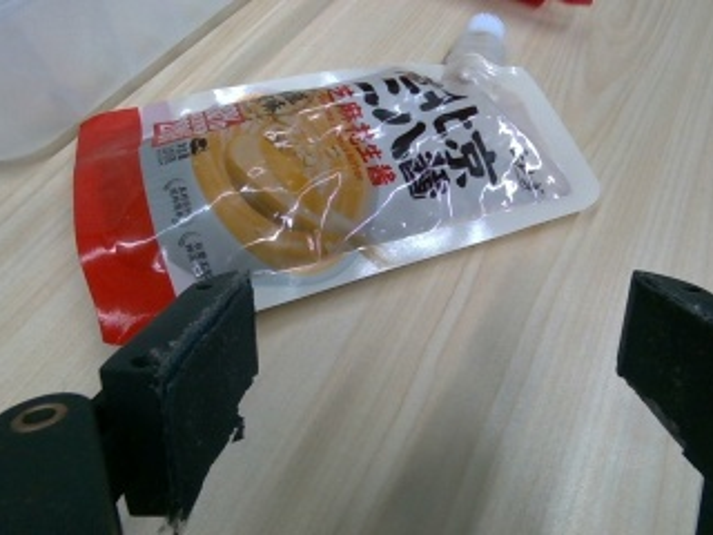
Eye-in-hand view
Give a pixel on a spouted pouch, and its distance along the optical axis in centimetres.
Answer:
(337, 177), 14.9 cm
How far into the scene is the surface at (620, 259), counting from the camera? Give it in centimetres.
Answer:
It's 15.8 cm away.
